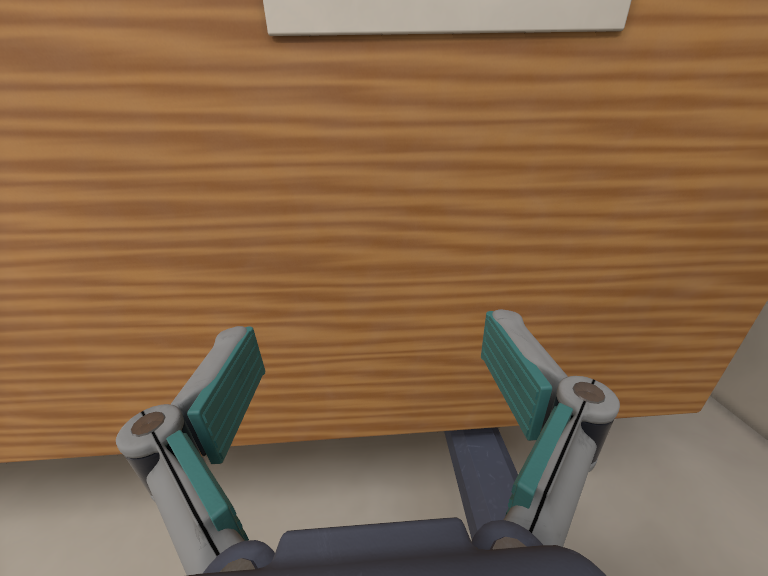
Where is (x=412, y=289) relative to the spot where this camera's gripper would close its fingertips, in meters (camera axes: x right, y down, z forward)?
(0.039, -0.021, 0.237)

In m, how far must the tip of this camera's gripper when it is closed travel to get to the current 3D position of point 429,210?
0.227

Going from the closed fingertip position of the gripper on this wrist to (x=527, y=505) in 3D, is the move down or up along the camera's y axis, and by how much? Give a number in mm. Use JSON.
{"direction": "down", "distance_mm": 24}

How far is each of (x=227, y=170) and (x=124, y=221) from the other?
0.125m

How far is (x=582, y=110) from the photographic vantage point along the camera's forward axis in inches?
11.50

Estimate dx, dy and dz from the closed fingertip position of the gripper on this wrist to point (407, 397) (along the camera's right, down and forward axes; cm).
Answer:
(4.0, 13.8, 31.8)

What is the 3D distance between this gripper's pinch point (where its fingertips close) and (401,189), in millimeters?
222

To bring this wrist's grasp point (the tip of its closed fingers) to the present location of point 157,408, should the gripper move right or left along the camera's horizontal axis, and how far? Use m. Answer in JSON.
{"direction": "left", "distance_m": 0.060}

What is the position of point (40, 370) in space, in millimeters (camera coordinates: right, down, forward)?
(-444, 107, 399)

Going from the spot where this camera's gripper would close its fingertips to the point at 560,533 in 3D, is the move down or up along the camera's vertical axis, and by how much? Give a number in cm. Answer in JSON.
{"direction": "down", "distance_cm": 2.9}

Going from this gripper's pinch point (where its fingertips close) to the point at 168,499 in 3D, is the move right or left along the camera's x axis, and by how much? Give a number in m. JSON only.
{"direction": "left", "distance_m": 0.046}

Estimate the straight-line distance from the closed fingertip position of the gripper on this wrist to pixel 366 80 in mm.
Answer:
249

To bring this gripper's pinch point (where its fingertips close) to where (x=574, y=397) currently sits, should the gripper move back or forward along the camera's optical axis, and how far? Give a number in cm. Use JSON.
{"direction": "back", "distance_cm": 4.9}

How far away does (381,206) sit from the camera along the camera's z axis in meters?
0.324

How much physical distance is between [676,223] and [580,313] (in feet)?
0.459

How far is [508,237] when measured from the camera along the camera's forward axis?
1.137ft

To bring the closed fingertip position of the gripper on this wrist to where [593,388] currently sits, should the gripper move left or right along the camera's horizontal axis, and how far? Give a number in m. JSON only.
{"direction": "right", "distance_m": 0.065}

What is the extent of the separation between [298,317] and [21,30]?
0.333m

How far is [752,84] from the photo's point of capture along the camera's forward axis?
0.289m

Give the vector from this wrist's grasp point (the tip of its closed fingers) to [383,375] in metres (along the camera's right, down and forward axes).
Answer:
(0.004, 0.099, 0.297)
